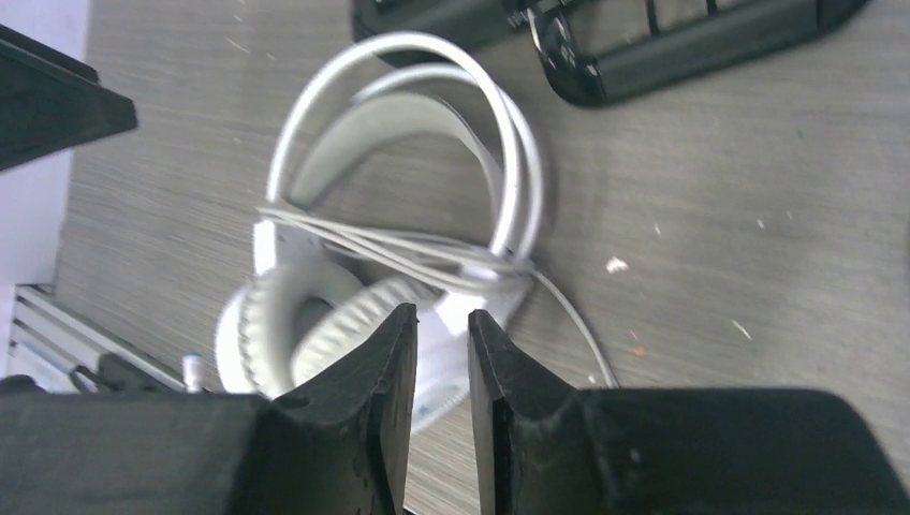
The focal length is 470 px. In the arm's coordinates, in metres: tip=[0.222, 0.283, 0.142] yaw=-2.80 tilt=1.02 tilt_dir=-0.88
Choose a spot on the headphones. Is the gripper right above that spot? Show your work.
Headphones: at (305, 313)
Going straight down, the gripper lands at: (552, 305)
Offset right in the picture ≈ -0.117 m
Offset up in the picture ≈ -0.005 m
Picture right, in the arm's axes = (cos(yaw), sin(yaw)) = (cos(-2.80), sin(-2.80)) = (-0.942, -0.335)
Picture up, in the arm's axes = (-sin(yaw), cos(yaw)) = (0.335, -0.942)
Move = offset right × picture right + offset up × picture up = -0.117 × (-0.942, -0.335) + (-0.005) × (0.335, -0.942) = (0.109, 0.044) m
Goal = tip + move = (0.222, 0.283) + (0.109, 0.044) = (0.331, 0.327) m
Distance to move = √(0.109² + 0.044²) = 0.118 m
Lined up (within 0.02 m)? 0.118 ≥ 0.02, so no
